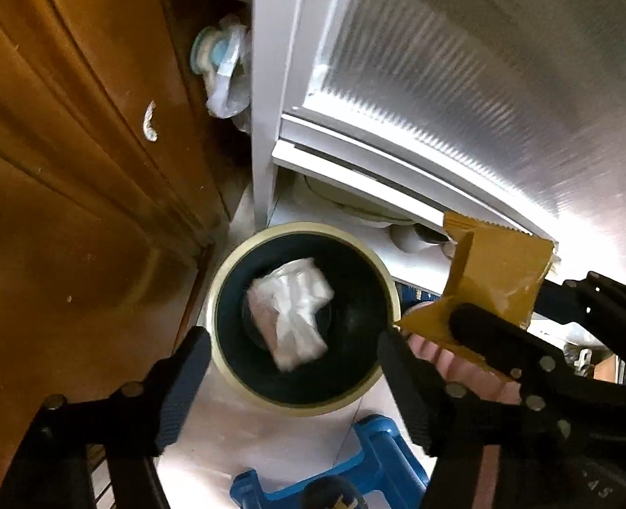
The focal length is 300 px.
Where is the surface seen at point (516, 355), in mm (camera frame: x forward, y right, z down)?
(86, 76, 37)

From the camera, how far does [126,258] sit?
0.173 meters

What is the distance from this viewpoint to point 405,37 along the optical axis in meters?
0.095

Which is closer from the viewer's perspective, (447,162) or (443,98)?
(443,98)

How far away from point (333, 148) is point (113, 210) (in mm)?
135

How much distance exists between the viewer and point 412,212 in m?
0.196

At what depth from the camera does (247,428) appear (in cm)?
53.6

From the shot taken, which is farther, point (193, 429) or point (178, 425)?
point (193, 429)

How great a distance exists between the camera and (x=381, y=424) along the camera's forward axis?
0.540m

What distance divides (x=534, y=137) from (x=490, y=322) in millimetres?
101

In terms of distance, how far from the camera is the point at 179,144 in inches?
7.12

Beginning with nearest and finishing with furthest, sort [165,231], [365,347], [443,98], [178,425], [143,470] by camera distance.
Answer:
[143,470] < [178,425] < [443,98] < [165,231] < [365,347]

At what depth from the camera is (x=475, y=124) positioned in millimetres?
127

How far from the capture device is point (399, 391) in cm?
8.6

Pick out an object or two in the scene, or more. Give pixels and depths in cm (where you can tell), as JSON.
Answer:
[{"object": "round bin", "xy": [228, 280], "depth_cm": 35.6}, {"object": "wooden cabinet door", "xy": [41, 189]}, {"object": "ribbed glass sliding door", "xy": [496, 94]}, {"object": "blue stool", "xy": [352, 467], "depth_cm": 44.4}, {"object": "crumpled white paper", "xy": [290, 307]}]

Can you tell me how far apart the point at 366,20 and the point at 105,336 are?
251mm

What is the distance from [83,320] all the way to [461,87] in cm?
24.2

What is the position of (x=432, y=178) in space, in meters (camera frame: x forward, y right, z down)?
(0.169, 0.074, -0.047)
